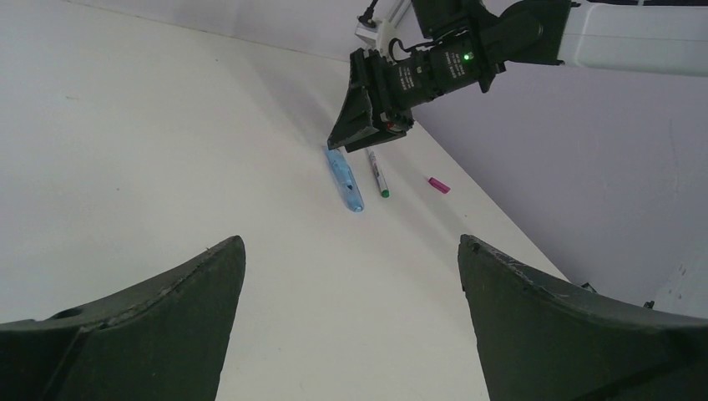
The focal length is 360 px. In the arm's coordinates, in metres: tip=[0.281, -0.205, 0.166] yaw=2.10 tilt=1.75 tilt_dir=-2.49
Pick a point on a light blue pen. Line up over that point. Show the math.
Light blue pen: pixel (342, 175)
Where the gripper would land: (225, 393)
Gap right in the image ~ 0.069 m
Gap up in the image ~ 0.291 m
Image right, in the arm's axes = (cos(yaw), sin(yaw)) = (cos(2.10), sin(2.10)) = (-0.505, 0.863)
Image up, in the arm's axes = (-sin(yaw), cos(yaw)) = (-0.863, -0.505)
Move = gap right * image right + gap up * image up = 0.069 * (-0.505, 0.863) + 0.291 * (-0.863, -0.505) = (-0.286, -0.087) m
Goal = tip + move = (0.281, -0.205) + (-0.286, -0.087) = (-0.005, -0.292) m
Length of the move = sqrt((-0.286)**2 + (-0.087)**2) = 0.299 m
Already lined up (within 0.02 m)? 0.299 >= 0.02, so no
